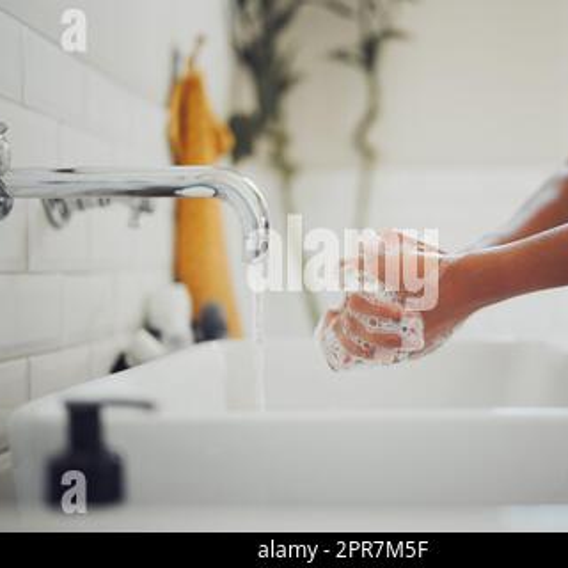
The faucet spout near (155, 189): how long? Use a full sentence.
The longest visible dimension of the faucet spout near (155, 189) is 19.6 centimetres.

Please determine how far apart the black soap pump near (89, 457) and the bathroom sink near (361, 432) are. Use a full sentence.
As the crow flies, the black soap pump near (89, 457) to the bathroom sink near (361, 432) is 18.9 centimetres.

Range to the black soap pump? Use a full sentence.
From where the picture was taken, the black soap pump is about 76.9 centimetres away.

